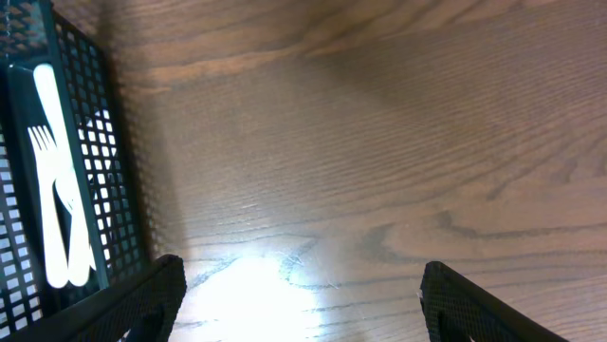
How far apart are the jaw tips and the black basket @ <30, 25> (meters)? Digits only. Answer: 0.332
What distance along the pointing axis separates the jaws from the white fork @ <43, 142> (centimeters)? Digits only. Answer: 20.8
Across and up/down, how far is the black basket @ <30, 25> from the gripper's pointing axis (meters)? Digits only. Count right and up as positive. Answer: (-0.236, 0.075)
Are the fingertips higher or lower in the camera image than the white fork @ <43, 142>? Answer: lower
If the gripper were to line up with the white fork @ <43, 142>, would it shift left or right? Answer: left
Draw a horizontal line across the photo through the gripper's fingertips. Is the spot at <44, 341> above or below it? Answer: below
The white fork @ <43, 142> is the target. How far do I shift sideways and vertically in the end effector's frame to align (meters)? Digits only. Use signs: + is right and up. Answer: (-0.253, -0.029)
